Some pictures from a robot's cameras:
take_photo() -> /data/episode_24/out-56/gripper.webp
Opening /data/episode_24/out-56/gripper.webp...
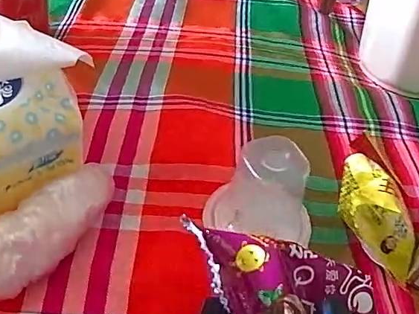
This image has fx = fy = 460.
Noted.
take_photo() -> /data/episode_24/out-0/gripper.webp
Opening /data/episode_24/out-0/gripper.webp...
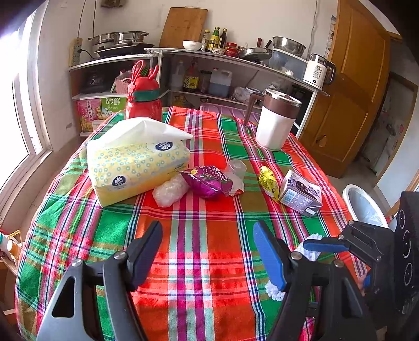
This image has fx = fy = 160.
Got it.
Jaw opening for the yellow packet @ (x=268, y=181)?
26 millimeters
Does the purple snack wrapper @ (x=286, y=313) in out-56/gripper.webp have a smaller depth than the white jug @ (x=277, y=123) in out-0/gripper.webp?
Yes
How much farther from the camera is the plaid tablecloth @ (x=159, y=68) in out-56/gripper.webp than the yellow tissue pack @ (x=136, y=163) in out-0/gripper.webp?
103 millimeters
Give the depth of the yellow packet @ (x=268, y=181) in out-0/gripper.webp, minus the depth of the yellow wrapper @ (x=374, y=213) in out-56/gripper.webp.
47 millimeters
